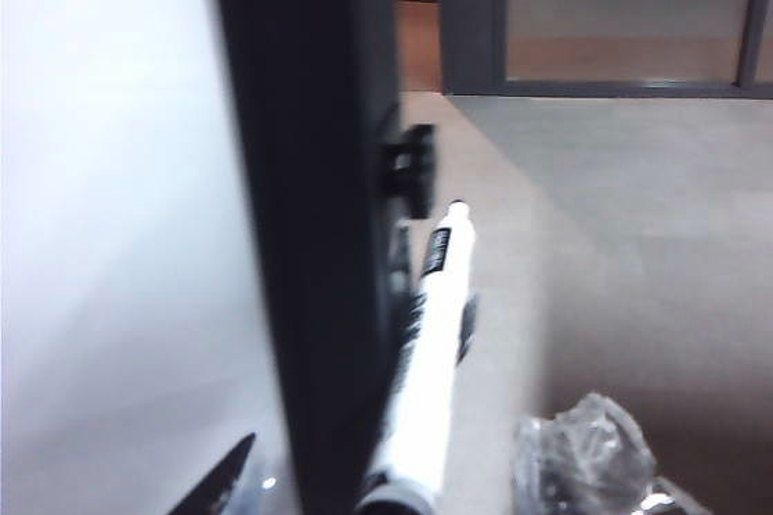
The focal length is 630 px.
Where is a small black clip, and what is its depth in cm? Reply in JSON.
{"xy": [410, 164], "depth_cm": 14.5}
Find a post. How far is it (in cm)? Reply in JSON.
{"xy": [311, 212], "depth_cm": 14.6}
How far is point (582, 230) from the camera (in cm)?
186.6
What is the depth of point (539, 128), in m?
2.590
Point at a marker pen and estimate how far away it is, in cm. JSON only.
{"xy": [433, 352], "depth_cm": 16.1}
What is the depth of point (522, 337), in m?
1.451
